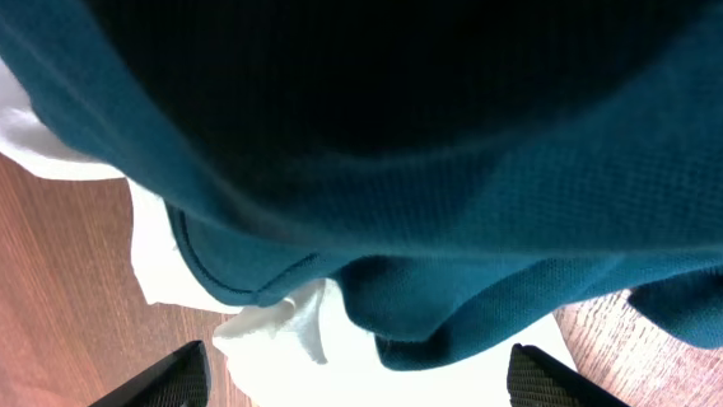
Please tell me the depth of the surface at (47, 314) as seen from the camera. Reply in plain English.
The z-distance from the camera to the surface at (47, 314) is 27 centimeters.

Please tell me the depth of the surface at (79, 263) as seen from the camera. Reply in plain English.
The z-distance from the camera to the surface at (79, 263) is 24 centimeters.

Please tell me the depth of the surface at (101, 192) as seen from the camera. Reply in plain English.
The z-distance from the camera to the surface at (101, 192) is 21 centimeters.

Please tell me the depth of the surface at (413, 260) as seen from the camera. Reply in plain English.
The z-distance from the camera to the surface at (413, 260) is 12 centimeters.

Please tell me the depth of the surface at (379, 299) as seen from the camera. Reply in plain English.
The z-distance from the camera to the surface at (379, 299) is 13 centimeters.

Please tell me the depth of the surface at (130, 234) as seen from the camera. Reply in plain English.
The z-distance from the camera to the surface at (130, 234) is 22 centimeters.

